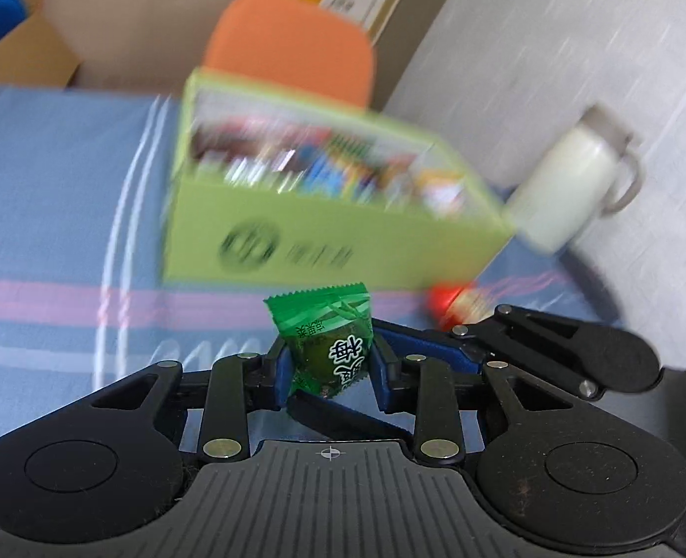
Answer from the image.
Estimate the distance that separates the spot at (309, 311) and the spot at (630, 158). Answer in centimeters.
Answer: 58.7 cm
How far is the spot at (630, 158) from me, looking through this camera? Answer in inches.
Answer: 16.9 in
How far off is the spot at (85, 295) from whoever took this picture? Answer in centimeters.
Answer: 18.7 cm
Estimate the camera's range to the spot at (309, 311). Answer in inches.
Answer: 5.2 in
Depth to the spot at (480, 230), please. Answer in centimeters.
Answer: 28.6 cm
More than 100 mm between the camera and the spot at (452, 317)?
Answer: Yes
